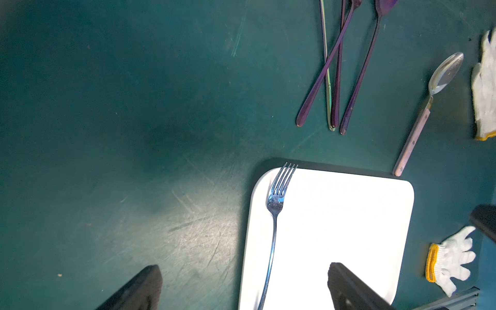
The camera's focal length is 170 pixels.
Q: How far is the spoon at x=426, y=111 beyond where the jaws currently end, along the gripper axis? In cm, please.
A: 22.8 centimeters.
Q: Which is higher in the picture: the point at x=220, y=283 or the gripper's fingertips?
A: The gripper's fingertips.
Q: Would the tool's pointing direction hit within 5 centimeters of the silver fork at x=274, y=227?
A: No.
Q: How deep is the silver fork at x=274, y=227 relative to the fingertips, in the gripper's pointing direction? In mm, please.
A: 84 millimeters.
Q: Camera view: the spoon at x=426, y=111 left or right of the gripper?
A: Right.
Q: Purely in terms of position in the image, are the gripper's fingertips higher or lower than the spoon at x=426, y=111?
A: Lower.
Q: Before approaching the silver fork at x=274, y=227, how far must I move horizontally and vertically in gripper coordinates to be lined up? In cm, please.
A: Right 3.3 centimeters, down 7.1 centimeters.
